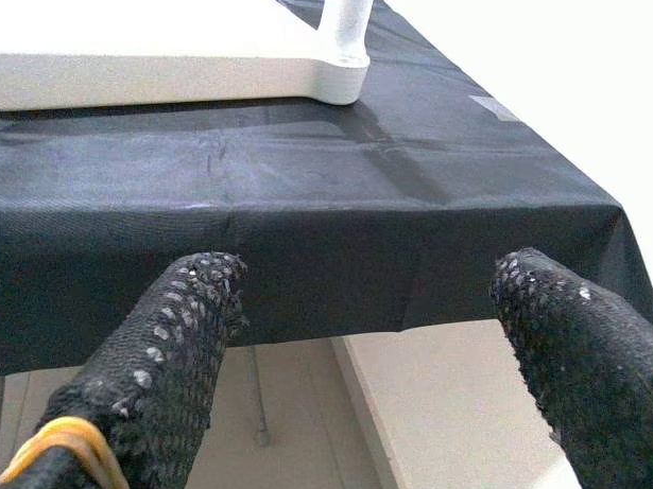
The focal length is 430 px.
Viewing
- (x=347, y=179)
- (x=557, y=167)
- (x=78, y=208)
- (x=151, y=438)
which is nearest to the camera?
(x=151, y=438)

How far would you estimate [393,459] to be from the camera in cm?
82.9

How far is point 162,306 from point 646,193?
17.28 inches

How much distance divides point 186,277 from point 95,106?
0.275 meters

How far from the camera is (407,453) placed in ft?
2.574

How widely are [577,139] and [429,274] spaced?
0.258m

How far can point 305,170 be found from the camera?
29.3 cm

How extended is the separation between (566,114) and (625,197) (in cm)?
11.1

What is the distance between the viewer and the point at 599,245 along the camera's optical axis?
353 mm

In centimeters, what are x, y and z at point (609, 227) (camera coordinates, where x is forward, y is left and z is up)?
(34.9, -23.2, 1.4)

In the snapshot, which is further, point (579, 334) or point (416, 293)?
point (416, 293)

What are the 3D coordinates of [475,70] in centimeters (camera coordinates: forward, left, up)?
(58.6, -20.5, 24.0)

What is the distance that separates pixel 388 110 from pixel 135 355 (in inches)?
14.96

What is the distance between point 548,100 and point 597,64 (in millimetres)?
59

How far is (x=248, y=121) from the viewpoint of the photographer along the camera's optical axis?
1.075 feet

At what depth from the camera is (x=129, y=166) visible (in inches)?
10.06

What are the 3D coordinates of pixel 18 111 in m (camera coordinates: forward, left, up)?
(0.272, 0.195, 0.084)

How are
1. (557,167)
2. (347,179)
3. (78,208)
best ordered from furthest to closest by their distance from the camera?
(557,167), (347,179), (78,208)

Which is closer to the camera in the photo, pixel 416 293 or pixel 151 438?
pixel 151 438

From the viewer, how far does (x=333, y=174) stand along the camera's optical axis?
0.296 meters

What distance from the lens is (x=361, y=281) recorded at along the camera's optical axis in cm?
29.0

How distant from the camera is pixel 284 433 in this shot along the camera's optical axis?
3.075 feet

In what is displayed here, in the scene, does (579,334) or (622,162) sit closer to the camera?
(579,334)
